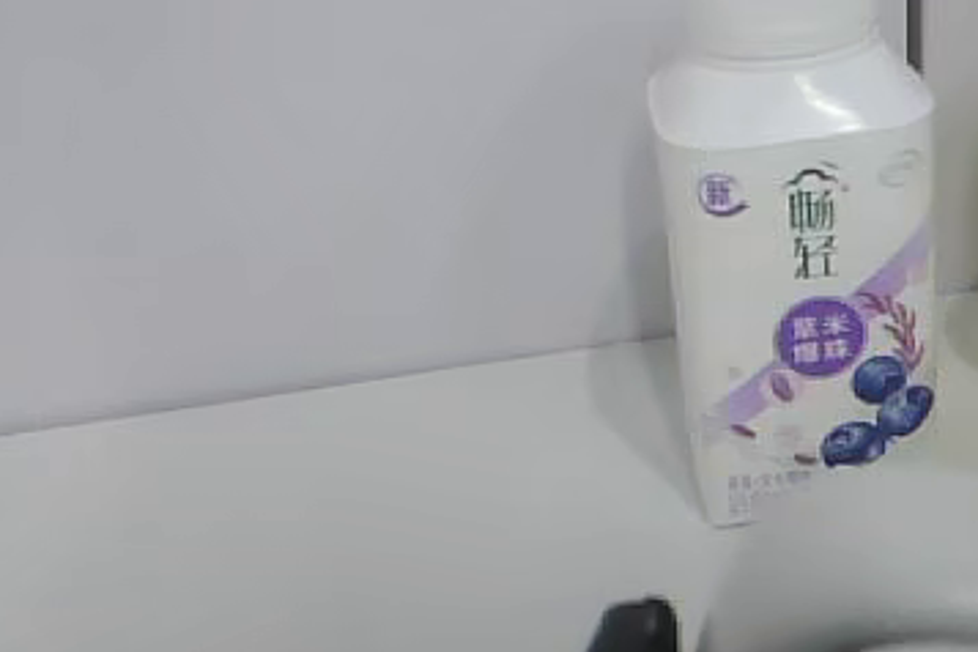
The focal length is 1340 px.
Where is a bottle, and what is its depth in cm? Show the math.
Position in the image: (790, 127)
Edges: (671, 239), (929, 209)
Apparent span = √((929 − 671)² + (239 − 209)²) = 260 px
True span ≈ 5.4 cm
Depth = focal length × true span / apparent span = 1340 × 5.4 / 260 = 27.8 cm
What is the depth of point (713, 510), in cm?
30.8
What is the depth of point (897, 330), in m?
0.287
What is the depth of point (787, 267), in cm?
27.7
